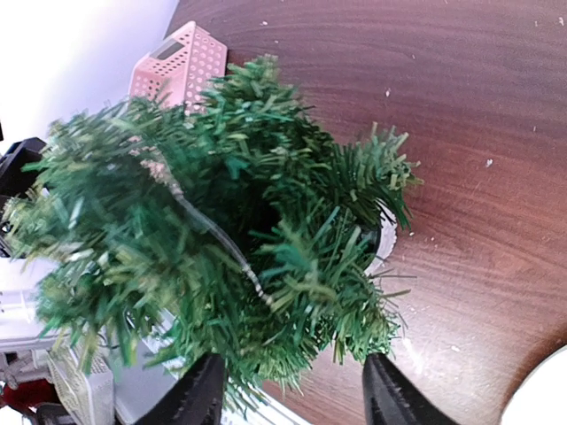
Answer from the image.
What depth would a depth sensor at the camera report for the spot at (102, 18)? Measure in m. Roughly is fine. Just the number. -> 0.52
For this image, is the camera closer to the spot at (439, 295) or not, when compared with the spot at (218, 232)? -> no
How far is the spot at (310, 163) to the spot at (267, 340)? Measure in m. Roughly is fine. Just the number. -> 0.07
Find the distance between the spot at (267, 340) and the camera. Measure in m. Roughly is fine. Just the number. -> 0.11
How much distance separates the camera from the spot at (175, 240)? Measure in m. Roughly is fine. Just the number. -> 0.09
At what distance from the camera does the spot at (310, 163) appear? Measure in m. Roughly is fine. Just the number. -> 0.11
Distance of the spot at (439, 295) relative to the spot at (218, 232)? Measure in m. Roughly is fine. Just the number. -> 0.24
